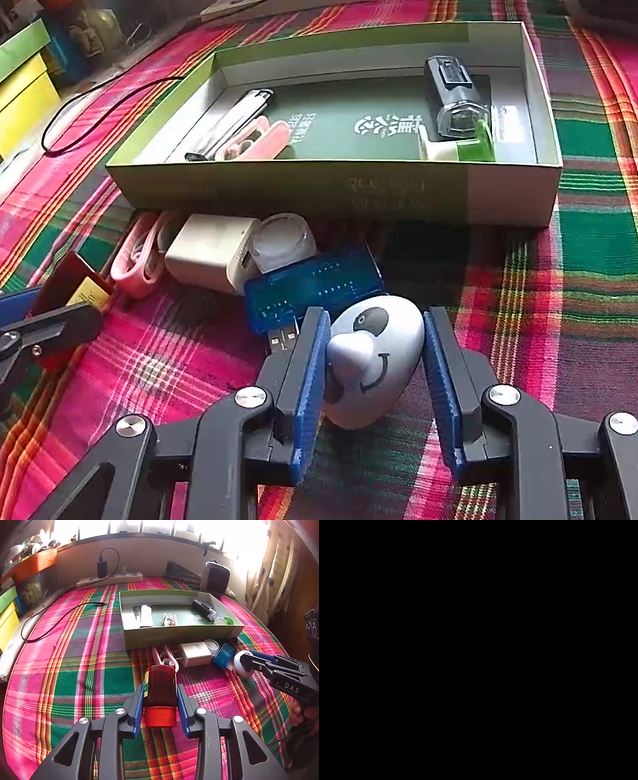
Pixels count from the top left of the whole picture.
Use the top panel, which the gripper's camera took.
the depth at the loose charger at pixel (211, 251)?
around 16.8 cm

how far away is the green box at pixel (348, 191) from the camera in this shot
around 17.0 cm

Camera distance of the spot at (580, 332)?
around 12.1 cm

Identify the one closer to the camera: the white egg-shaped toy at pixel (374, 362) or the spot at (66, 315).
the white egg-shaped toy at pixel (374, 362)

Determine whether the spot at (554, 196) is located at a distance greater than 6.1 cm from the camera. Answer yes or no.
yes

